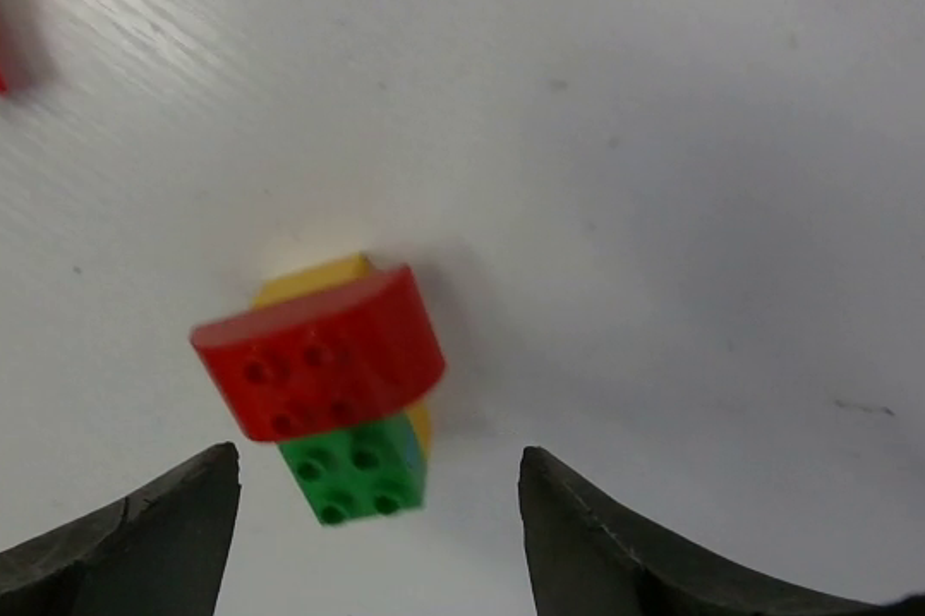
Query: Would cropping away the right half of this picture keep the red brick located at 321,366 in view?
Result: yes
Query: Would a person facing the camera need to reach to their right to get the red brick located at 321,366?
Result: yes
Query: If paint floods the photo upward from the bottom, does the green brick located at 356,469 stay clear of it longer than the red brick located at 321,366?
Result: no
